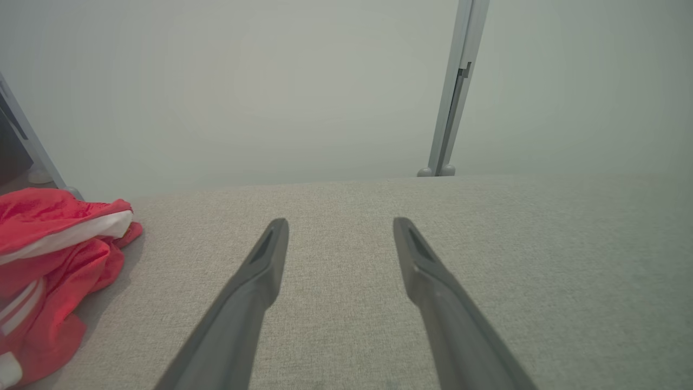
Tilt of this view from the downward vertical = 59 deg
